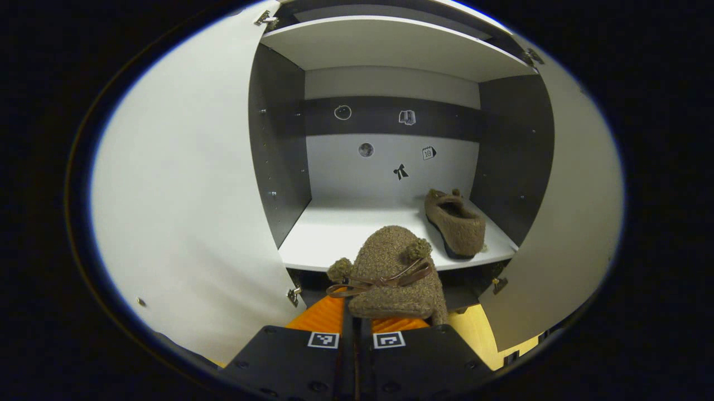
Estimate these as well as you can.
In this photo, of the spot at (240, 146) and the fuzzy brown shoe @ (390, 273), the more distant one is the spot at (240, 146).
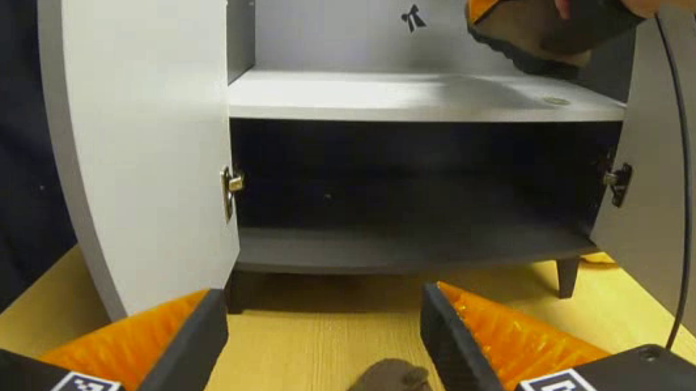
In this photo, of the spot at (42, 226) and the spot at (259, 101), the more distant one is the spot at (42, 226).
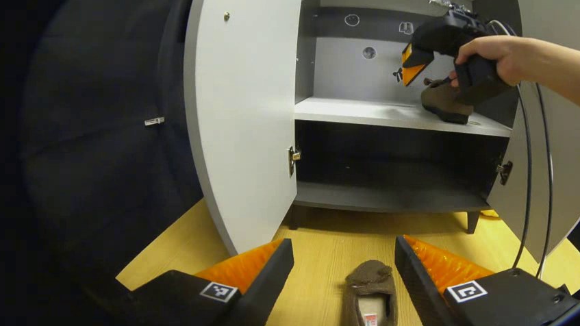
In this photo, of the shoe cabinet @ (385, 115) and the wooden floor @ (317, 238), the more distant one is the wooden floor.
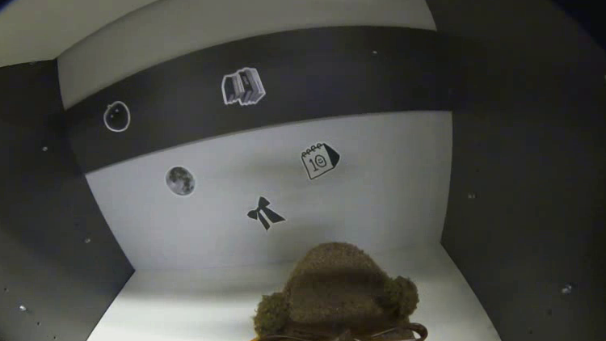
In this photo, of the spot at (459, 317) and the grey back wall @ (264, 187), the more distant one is the grey back wall @ (264, 187).
